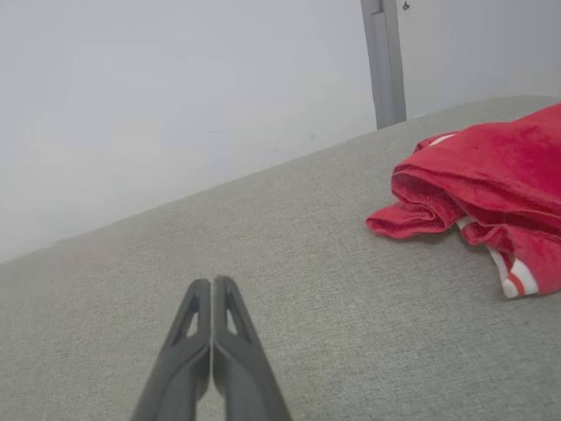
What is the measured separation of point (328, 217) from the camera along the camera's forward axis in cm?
33.0

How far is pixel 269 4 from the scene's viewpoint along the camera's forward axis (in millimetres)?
547

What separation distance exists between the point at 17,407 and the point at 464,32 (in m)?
0.84

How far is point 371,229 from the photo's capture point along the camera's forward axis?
0.29 metres

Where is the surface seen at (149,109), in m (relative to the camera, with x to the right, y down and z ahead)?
(-0.213, -0.167, 0.570)

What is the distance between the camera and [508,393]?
0.19 metres

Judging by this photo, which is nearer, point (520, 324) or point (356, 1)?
point (520, 324)

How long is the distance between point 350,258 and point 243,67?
412 mm

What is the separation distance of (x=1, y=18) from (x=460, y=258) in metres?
0.62

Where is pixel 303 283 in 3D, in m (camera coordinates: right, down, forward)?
(0.016, 0.053, 0.269)

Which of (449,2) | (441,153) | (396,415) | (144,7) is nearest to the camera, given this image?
(396,415)

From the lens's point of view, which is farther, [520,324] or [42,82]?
[42,82]

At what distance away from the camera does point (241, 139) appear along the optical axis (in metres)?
0.63

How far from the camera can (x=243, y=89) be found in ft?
1.95

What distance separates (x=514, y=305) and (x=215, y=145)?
496 mm

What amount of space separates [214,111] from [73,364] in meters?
0.45

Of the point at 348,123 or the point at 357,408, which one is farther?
the point at 348,123

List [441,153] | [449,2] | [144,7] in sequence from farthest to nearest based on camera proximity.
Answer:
[449,2]
[144,7]
[441,153]

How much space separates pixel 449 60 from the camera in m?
0.73

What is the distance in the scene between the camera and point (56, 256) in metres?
0.42

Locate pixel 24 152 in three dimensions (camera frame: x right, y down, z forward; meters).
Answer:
(-0.431, -0.101, 0.544)

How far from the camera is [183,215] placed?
40.5 centimetres

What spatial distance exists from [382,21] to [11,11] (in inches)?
23.10
